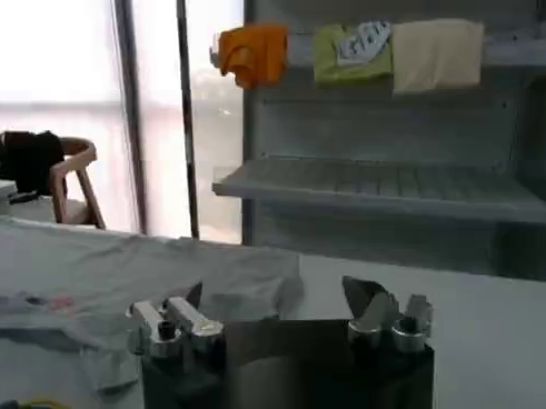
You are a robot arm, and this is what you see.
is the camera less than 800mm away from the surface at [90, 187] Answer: No.
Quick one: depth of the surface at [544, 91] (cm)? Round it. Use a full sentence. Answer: The distance from the camera to the surface at [544, 91] is 104cm.
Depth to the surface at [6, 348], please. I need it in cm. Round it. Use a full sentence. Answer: From where the picture was taken, the surface at [6, 348] is about 33cm away.
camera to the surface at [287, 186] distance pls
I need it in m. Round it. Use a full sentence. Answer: The distance between the lens and the surface at [287, 186] is 1.07m.
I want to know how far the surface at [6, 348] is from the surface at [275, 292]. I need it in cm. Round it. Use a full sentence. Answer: Measured in 3D, the distance from the surface at [6, 348] to the surface at [275, 292] is 26cm.
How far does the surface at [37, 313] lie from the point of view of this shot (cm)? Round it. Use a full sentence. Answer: Relative to the camera, the surface at [37, 313] sits at a depth of 38cm.
